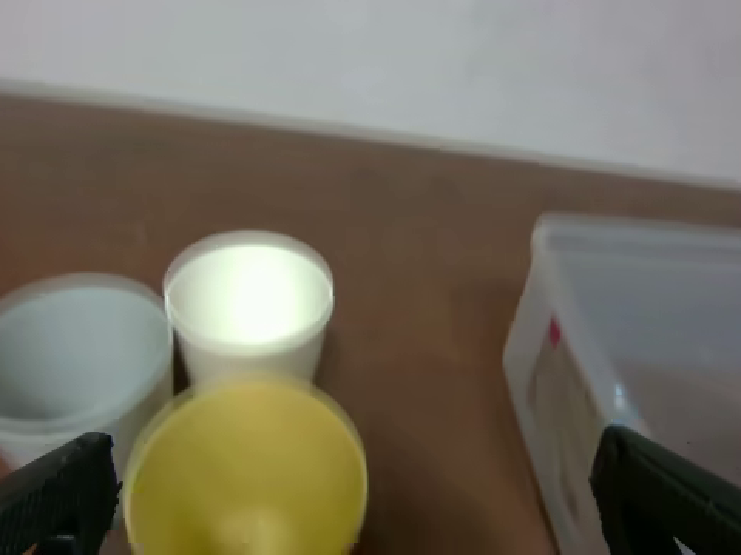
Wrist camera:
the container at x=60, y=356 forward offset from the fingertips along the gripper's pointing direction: 12.2 cm
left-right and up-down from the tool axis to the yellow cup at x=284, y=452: left by 2.3 cm; down by 7.7 cm
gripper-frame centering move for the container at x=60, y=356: left by 13.3 cm; down by 6.3 cm
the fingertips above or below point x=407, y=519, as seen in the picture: above
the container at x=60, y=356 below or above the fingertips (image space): above
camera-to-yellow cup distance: 19.8 cm
